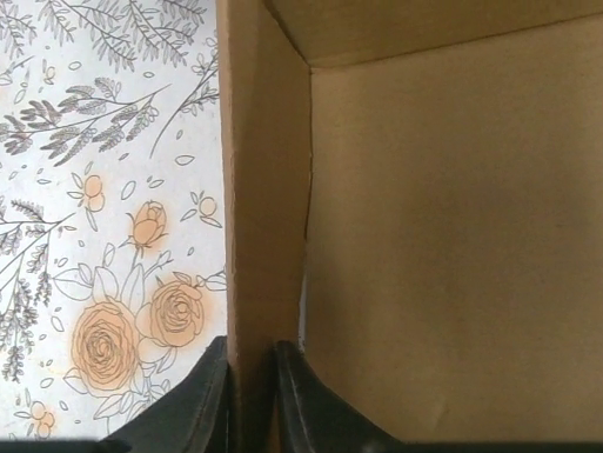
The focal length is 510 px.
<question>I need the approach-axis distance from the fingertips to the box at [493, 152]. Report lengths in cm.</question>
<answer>4.6 cm</answer>
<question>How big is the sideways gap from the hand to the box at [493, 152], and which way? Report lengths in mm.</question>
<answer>right: 70 mm</answer>
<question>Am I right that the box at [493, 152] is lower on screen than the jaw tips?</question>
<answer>no</answer>
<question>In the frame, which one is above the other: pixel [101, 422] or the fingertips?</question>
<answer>the fingertips</answer>
